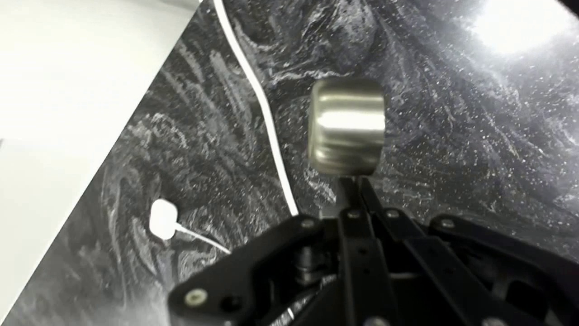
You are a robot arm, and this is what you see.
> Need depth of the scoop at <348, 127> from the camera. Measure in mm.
Estimated at 131 mm.
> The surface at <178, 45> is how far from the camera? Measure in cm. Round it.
That's 46 cm.
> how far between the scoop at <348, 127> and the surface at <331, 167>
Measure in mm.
Roughly 18 mm in a straight line.
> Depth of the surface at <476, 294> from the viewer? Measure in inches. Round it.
I'd say 3 in.
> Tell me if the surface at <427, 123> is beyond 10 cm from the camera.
yes
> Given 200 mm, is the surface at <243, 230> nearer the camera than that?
no
